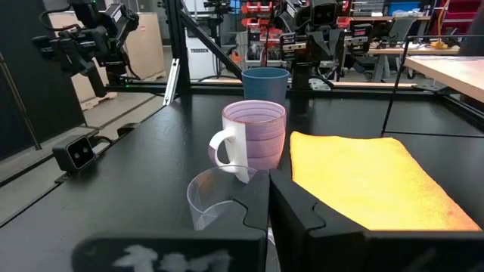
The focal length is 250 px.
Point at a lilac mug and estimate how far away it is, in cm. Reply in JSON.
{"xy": [252, 134], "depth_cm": 30.0}
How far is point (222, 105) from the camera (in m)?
0.662
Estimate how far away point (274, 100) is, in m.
0.442
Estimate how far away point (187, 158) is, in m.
0.419
